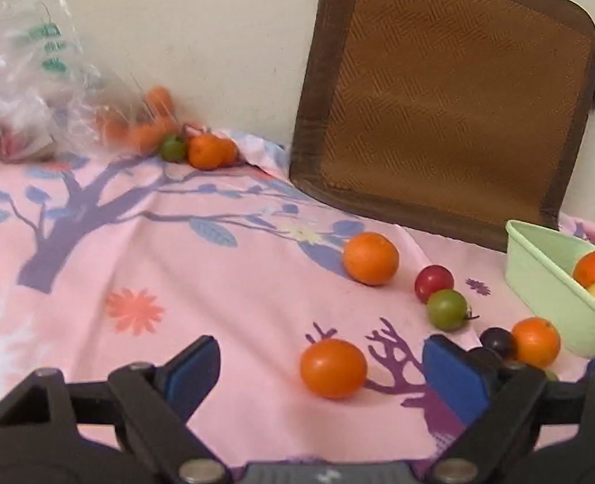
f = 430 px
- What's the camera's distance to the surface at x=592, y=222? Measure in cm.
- I'd estimate 58.2 centimeters.
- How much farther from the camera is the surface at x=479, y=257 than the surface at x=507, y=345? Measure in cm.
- Depth difference is 16.2 centimeters.
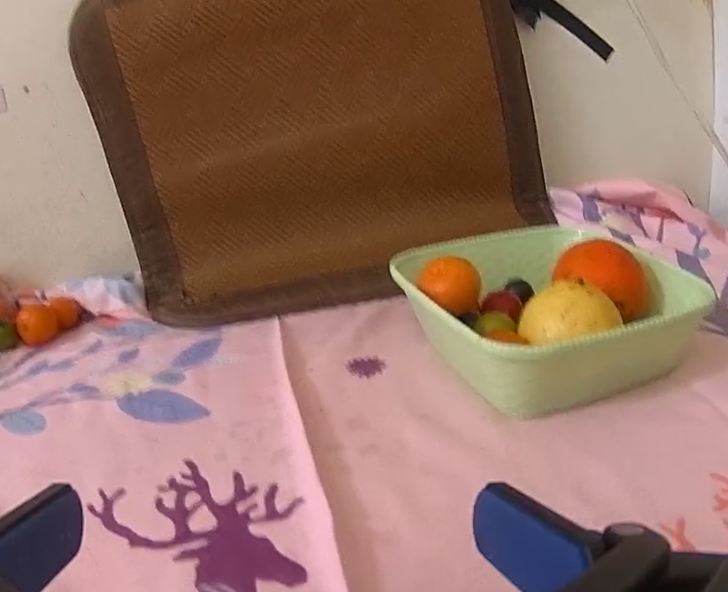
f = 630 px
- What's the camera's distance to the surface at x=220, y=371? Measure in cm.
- I'd estimate 41.1 centimeters.
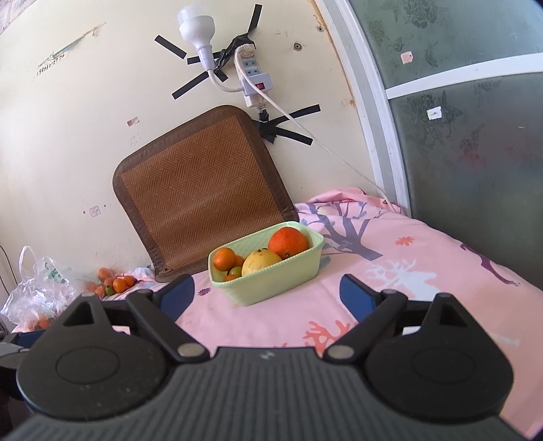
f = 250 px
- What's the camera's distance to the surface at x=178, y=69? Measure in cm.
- I'd estimate 51.5 centimeters.
